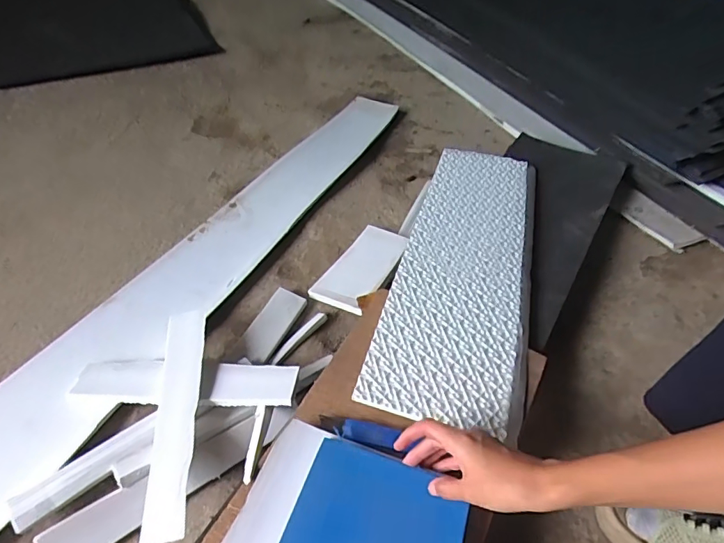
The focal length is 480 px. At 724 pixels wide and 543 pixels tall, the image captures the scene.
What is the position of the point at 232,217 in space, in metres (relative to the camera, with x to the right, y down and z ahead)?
(-0.229, -0.095, 0.840)

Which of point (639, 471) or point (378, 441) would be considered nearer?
point (639, 471)

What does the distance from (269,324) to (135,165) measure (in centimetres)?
53.3

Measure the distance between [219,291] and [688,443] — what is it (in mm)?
589

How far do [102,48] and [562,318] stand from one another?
122.7cm

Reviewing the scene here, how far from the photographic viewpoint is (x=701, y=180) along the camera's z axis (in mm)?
768

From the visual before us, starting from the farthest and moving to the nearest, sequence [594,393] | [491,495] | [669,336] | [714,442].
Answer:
1. [669,336]
2. [594,393]
3. [491,495]
4. [714,442]

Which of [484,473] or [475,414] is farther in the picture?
[475,414]

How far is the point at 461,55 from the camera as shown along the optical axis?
1.250 meters

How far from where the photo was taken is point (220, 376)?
1.924 ft

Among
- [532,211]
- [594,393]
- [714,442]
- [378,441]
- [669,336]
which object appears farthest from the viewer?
[532,211]

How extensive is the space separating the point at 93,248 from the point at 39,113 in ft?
1.682

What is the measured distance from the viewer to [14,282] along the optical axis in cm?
74.6

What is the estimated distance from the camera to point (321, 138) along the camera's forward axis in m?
1.008

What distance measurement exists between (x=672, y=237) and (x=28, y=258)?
3.612ft

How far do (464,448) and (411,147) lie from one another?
0.766 metres

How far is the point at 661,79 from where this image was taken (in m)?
0.898

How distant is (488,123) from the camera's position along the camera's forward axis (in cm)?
111.1

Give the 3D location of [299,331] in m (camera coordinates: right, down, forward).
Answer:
(-0.090, 0.087, 0.692)

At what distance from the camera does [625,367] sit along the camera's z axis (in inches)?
25.47

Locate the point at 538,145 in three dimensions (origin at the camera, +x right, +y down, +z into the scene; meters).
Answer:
(0.351, -0.251, 0.949)

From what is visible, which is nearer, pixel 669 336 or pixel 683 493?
pixel 683 493

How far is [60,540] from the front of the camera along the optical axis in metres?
0.473
